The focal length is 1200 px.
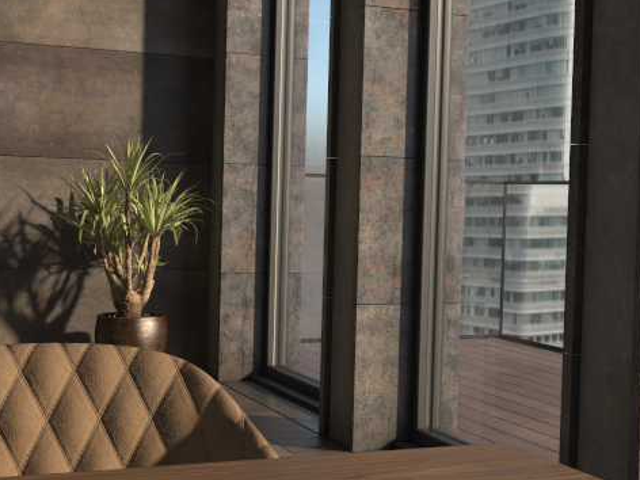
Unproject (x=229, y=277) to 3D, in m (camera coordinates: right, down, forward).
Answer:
(-0.49, 0.21, 6.64)

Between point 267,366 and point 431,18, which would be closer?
point 431,18

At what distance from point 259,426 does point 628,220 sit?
262cm

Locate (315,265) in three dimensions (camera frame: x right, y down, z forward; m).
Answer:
(-0.02, 0.13, 6.12)

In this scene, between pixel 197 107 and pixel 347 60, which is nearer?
pixel 347 60

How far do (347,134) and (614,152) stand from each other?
76.0 inches

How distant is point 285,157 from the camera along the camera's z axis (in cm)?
656

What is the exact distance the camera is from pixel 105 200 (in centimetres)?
626

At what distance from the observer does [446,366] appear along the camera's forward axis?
474 centimetres

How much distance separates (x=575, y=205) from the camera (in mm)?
3362

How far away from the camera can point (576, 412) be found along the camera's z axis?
11.1 ft

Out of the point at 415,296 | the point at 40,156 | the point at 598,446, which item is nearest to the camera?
the point at 598,446

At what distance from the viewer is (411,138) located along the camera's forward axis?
4.90 metres

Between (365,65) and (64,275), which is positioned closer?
(365,65)

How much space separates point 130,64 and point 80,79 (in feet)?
0.95

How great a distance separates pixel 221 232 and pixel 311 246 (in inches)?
26.3

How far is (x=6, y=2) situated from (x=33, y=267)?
4.65 feet

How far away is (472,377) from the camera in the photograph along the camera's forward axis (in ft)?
14.9

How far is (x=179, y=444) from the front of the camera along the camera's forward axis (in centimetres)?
151

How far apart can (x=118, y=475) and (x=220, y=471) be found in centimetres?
9

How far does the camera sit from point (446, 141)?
477 centimetres

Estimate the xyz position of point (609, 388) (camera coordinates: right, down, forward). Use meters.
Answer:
(0.80, 0.41, 3.25)

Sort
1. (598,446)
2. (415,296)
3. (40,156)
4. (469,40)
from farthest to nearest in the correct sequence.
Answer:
(40,156), (415,296), (469,40), (598,446)
